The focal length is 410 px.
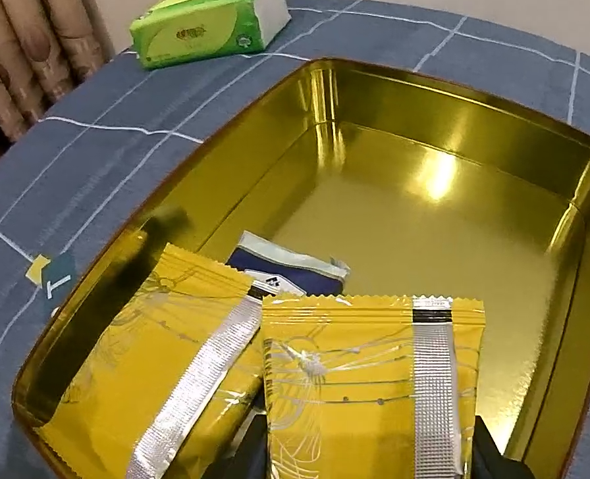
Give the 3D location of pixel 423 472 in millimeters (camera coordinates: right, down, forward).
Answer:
(31, 58, 86)

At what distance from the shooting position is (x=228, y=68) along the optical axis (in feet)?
1.106

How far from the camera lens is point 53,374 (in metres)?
0.134

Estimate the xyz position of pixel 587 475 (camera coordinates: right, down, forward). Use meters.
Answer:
(0.110, 0.087, 0.105)

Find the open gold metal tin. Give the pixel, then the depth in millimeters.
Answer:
(454,216), 193 millimeters

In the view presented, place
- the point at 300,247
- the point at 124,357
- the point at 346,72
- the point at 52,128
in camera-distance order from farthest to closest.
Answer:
the point at 52,128 → the point at 346,72 → the point at 300,247 → the point at 124,357

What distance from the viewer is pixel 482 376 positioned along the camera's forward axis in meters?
0.140

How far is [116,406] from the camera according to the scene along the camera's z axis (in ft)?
0.397

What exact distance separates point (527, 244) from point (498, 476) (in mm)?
136

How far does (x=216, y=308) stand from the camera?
0.146 metres

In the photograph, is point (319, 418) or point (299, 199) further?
point (299, 199)

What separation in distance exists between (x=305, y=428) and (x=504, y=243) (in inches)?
5.31

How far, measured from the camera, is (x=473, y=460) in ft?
0.270

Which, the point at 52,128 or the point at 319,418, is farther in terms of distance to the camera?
the point at 52,128

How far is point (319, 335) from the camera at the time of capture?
11.8cm

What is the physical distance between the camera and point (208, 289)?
152 millimetres

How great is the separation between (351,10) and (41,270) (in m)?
0.387

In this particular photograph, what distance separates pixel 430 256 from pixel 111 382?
0.145m
